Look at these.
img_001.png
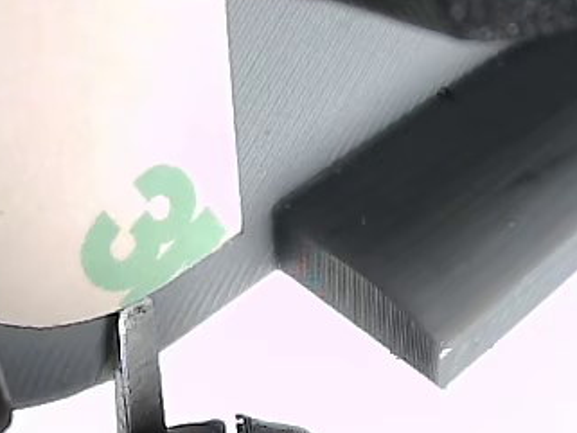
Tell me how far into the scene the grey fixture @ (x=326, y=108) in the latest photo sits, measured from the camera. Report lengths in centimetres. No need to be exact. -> 11 centimetres.
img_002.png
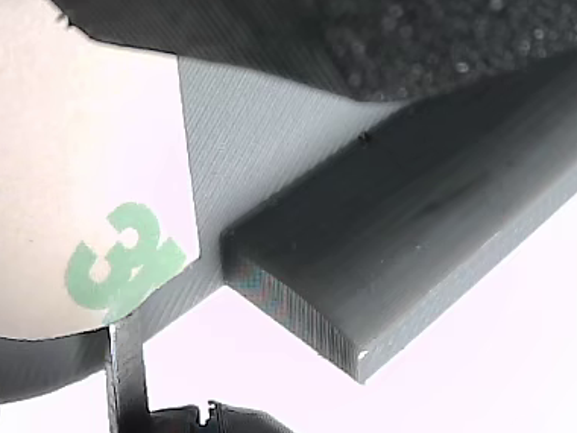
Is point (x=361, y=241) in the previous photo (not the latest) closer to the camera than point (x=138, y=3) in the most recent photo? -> No.
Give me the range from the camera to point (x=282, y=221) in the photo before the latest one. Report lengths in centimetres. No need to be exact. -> 12 centimetres.
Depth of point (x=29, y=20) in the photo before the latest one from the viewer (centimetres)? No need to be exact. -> 8 centimetres.
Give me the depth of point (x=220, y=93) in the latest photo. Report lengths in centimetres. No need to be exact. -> 10 centimetres.
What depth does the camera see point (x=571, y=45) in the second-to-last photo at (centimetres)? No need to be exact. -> 13 centimetres.
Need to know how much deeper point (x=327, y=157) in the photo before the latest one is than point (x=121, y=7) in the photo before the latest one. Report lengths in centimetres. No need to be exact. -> 3 centimetres.
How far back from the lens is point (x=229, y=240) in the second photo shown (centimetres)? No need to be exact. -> 12 centimetres.
